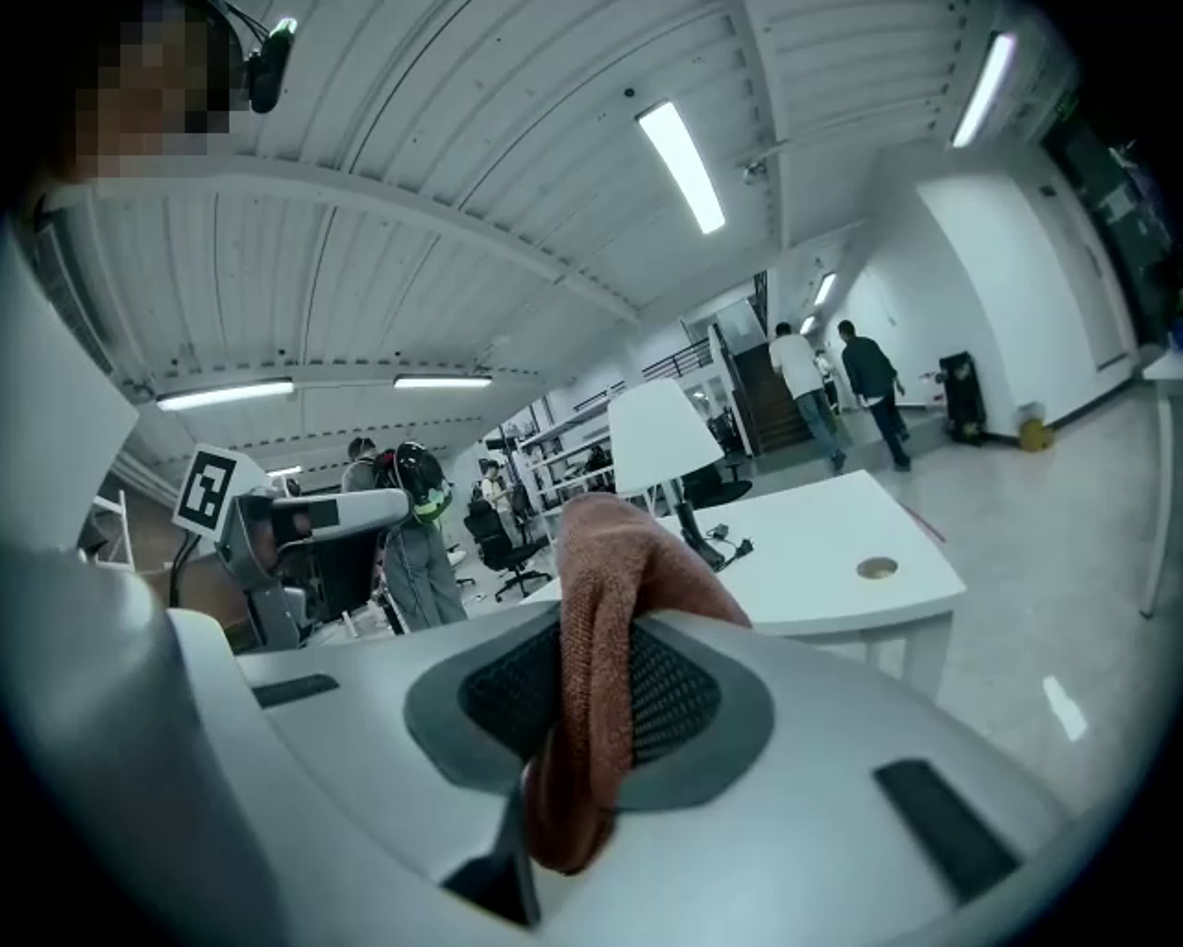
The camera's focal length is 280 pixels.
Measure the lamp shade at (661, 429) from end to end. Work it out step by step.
Physical size ≈ 16.6 cm
Edge pixels: (612, 449), (698, 416)
Size in the image = √((698 - 612)² + (449 - 416)²) = 92 px
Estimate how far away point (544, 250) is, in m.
1.984
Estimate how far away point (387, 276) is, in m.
1.570
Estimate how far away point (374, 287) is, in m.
1.598
